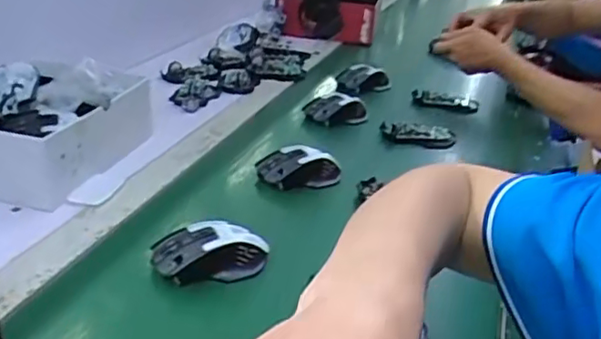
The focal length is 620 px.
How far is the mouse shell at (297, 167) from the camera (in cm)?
78.5
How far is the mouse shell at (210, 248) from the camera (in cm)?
60.9
